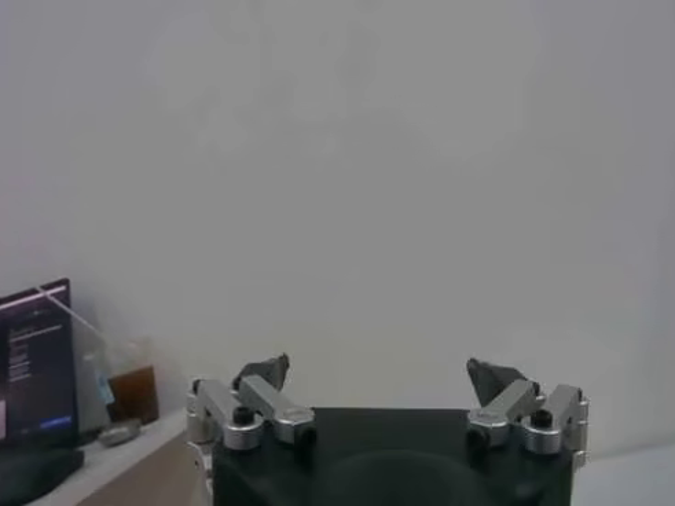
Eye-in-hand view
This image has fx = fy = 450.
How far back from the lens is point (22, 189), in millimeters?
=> 787mm
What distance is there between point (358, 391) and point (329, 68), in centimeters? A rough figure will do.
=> 48cm
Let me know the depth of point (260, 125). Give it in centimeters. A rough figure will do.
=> 69cm
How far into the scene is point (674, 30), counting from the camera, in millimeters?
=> 566mm
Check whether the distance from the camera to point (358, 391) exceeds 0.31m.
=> Yes
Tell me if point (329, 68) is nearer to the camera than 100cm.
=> Yes
